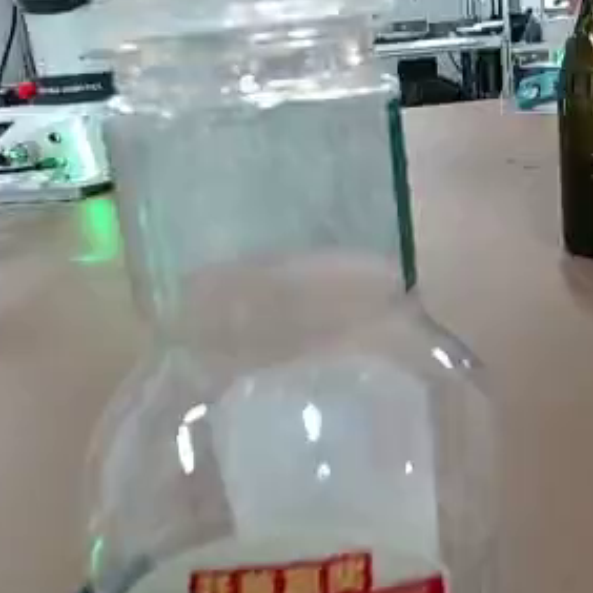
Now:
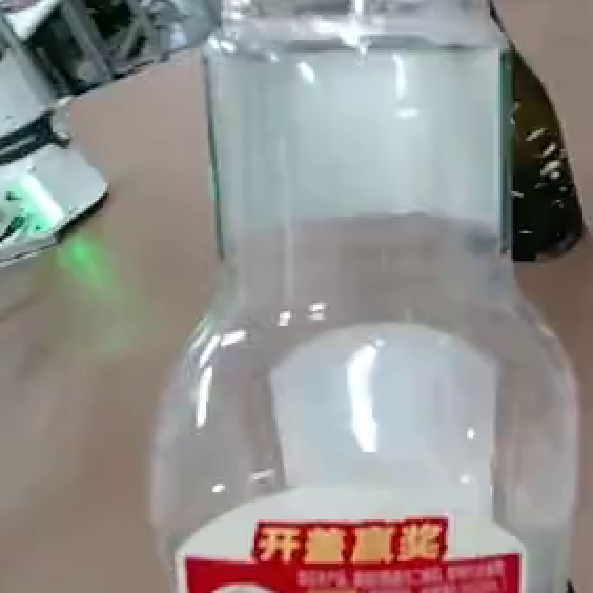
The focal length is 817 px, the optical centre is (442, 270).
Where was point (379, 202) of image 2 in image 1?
moved
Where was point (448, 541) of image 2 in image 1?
moved
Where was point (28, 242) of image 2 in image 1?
[52, 189]
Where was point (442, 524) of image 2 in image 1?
moved
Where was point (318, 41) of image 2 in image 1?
moved
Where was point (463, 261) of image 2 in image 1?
moved
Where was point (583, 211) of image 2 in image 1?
out of view
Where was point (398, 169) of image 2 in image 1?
moved
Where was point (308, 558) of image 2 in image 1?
moved
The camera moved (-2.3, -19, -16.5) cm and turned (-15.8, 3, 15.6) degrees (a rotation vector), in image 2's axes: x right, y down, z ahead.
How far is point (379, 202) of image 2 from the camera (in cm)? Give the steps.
Match in image 1: it moved, so can't triangulate
Depth ≈ 10.2 cm
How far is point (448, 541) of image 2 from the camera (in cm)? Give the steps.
Match in image 1: it moved, so can't triangulate
Depth ≈ 9.3 cm
